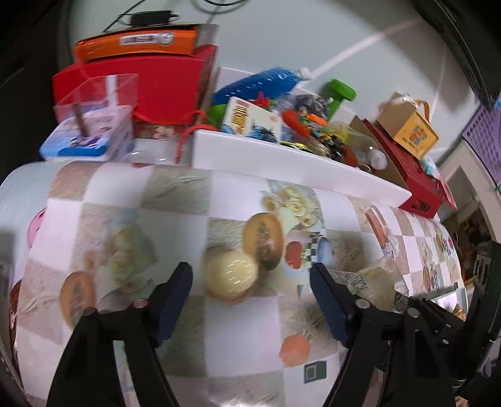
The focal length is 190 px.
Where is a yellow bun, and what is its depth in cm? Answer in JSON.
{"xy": [232, 271], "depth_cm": 11.6}
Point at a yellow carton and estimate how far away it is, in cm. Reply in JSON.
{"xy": [402, 120], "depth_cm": 36.1}
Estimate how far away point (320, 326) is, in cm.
14.8
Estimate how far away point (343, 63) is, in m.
0.331
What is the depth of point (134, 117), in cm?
24.6
